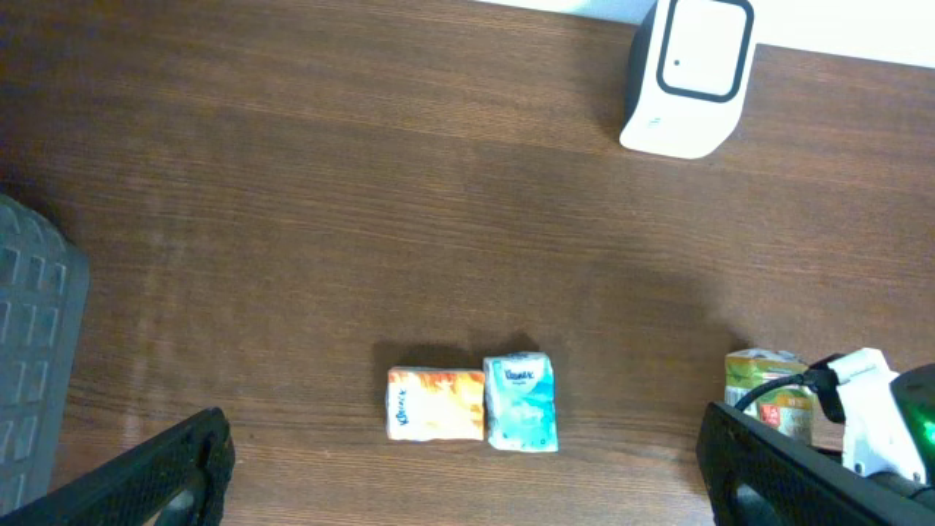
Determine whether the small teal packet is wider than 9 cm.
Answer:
no
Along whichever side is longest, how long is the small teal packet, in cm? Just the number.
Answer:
7.2
